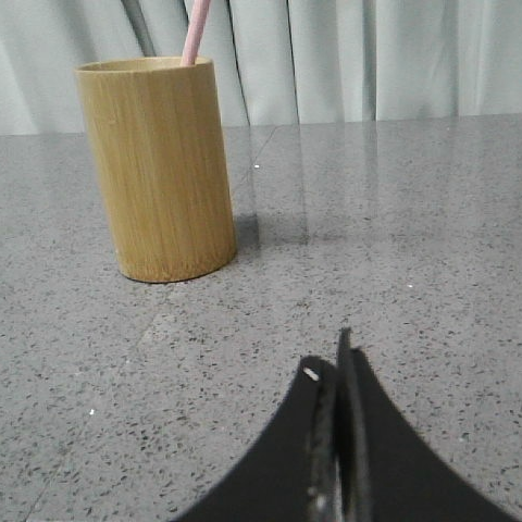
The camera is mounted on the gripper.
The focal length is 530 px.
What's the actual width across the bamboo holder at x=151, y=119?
7.6 centimeters.
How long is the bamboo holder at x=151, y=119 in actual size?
15.0 centimeters.
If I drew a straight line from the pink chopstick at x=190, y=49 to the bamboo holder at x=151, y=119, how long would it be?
4.5 centimeters.
